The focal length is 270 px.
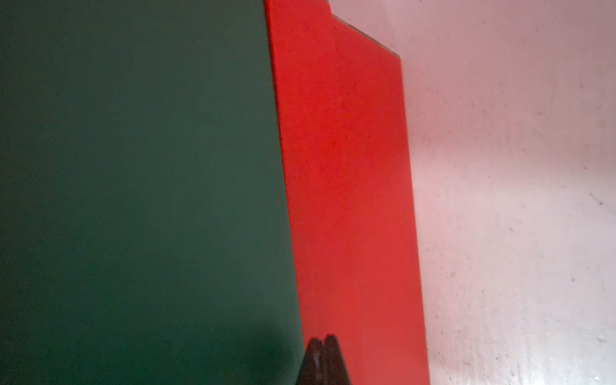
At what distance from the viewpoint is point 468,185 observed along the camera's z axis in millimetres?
166

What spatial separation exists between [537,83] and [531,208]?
0.211 ft

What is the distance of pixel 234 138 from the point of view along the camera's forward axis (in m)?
0.085

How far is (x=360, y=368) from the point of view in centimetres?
13.0

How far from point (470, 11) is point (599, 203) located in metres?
0.126

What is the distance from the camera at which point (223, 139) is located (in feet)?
0.268

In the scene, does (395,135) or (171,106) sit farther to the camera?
(395,135)

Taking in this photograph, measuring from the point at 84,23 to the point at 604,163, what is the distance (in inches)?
7.86

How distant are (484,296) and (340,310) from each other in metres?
0.101

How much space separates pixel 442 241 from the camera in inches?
7.01

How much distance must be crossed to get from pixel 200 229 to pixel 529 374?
7.41 inches

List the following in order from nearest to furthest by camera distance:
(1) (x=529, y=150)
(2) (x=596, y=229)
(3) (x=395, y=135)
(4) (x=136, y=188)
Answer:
(4) (x=136, y=188) < (2) (x=596, y=229) < (1) (x=529, y=150) < (3) (x=395, y=135)

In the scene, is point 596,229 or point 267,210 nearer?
point 267,210

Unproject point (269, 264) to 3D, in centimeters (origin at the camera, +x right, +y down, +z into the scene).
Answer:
(-1.3, 2.3, 9.3)

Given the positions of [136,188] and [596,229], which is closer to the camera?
[136,188]

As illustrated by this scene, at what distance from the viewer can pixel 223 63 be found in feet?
0.273

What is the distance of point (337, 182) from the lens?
0.128 meters

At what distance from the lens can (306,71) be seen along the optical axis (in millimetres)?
113

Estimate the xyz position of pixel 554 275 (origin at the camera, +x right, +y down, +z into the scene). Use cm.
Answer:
(13.2, 4.1, 13.4)

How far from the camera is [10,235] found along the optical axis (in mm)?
53

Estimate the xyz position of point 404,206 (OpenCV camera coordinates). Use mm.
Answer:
(68, 9, 186)

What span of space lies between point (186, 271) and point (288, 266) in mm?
36

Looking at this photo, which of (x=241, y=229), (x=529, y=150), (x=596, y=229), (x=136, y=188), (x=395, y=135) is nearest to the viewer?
(x=136, y=188)
